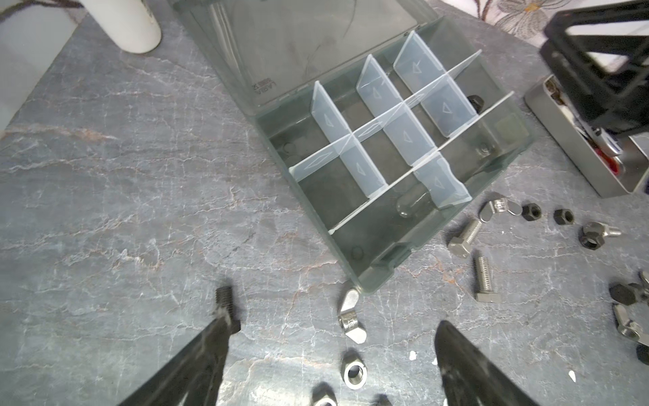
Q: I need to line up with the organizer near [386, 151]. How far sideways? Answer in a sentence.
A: The left-right offset of the organizer near [386, 151] with respect to the end effector is 8 centimetres to the right.
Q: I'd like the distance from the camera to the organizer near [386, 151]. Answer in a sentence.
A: The camera sees the organizer near [386, 151] at a depth of 30 centimetres.
